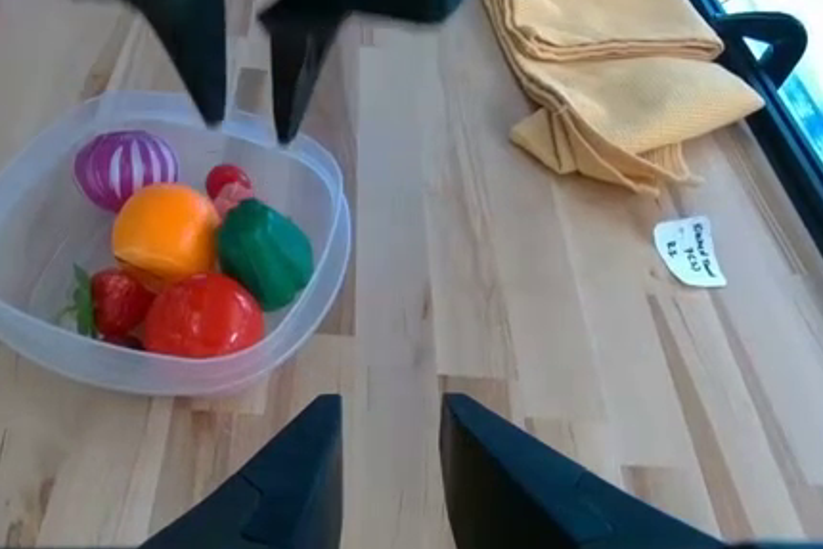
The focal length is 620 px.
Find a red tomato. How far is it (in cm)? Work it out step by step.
Location: (203, 320)
Endpoints: (148, 315), (261, 315)
Apparent span = 261 − 148 = 113 px
Actual span ≈ 5.1 cm
Distance = focal length × actual span / apparent span = 620 × 5.1 / 113 = 28.0 cm
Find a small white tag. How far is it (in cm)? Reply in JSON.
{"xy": [680, 236], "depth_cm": 40.9}
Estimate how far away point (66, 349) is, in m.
0.276
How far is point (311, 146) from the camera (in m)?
0.406
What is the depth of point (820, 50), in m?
2.941
